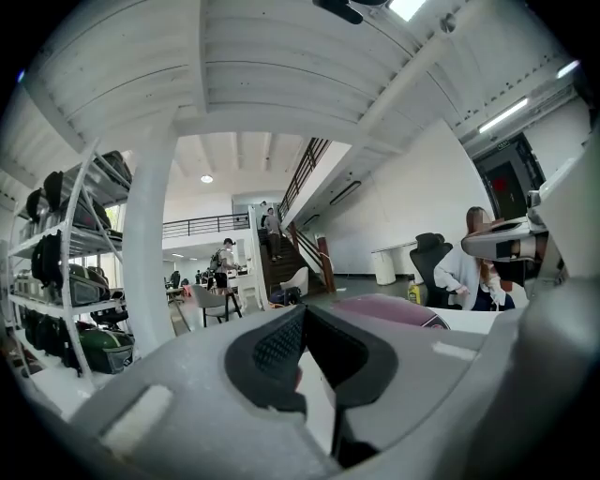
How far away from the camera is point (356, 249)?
3949 mm

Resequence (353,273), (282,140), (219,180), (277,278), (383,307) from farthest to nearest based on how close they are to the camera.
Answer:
(219,180) → (282,140) → (353,273) → (277,278) → (383,307)

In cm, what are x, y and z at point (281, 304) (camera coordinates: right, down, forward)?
(-19.3, 63.6, 123.0)

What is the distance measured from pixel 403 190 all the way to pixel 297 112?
7.822ft

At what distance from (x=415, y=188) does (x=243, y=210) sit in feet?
22.891

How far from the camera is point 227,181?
606.6cm

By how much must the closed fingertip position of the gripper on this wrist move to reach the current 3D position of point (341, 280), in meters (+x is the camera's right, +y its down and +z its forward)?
(1.158, 1.287, 3.911)

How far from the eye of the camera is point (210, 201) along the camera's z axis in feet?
19.105

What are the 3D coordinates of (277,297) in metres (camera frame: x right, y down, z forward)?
(-0.251, 0.611, 1.316)

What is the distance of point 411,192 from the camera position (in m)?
2.267

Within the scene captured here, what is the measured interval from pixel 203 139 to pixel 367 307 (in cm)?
636.9

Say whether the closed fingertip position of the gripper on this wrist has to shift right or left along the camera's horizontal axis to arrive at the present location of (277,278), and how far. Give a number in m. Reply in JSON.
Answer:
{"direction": "left", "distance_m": 0.638}

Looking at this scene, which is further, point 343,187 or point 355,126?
point 343,187

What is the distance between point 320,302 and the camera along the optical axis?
8.615 ft

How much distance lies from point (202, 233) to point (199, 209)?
1151mm

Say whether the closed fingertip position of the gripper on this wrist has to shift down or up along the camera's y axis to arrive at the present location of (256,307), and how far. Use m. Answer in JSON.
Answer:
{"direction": "down", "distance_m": 1.498}

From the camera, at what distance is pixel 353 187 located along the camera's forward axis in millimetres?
2987

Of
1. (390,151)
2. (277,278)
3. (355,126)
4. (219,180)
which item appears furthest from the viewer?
(219,180)

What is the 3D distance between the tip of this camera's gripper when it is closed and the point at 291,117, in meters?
1.820

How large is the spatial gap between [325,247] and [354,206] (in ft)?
4.871

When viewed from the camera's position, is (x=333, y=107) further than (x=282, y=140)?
No

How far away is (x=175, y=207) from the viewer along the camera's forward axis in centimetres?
511.4

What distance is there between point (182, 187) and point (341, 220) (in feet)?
23.506

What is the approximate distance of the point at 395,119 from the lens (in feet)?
5.200

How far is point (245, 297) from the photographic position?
281.8 centimetres

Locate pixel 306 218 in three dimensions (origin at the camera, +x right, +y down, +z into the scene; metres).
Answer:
(0.140, -0.658, 5.446)
